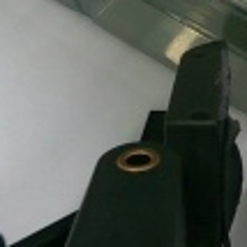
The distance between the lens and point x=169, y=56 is 13.3 cm.
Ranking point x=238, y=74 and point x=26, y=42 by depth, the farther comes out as point x=26, y=42.
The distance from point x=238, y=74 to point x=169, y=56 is 2.7 cm.
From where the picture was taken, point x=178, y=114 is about 7.7 cm away.
